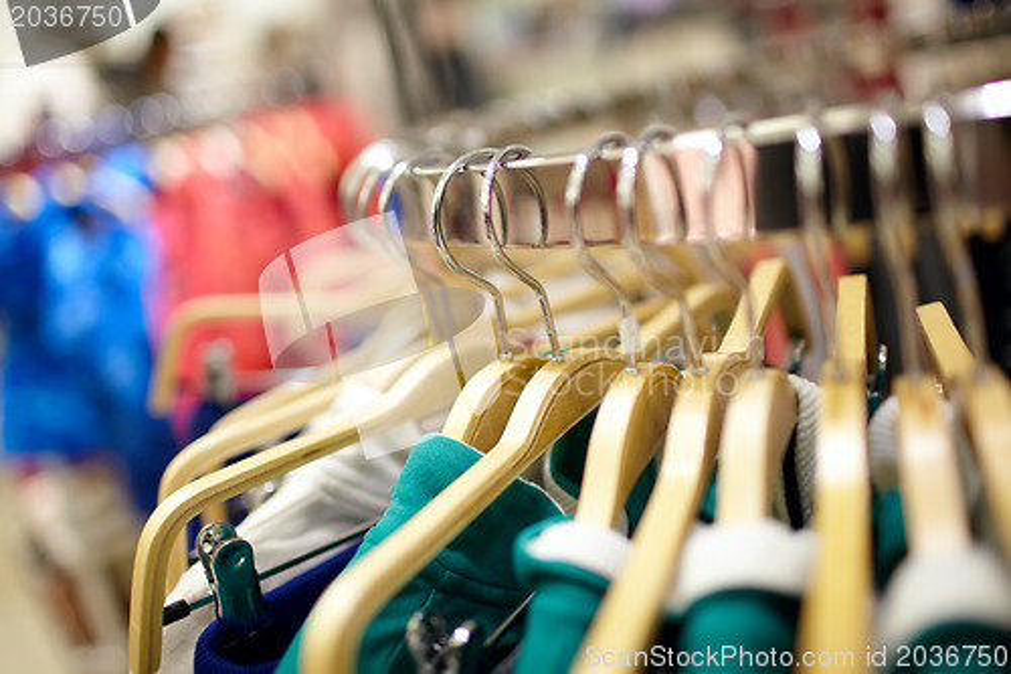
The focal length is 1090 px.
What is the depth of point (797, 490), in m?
0.562
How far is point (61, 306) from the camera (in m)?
1.376
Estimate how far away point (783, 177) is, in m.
0.600
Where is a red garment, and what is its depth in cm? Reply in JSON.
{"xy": [249, 213], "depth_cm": 141.1}
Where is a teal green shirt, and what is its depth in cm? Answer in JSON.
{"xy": [455, 565], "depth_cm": 52.3}
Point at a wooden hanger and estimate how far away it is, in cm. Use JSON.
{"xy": [686, 458], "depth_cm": 48.8}
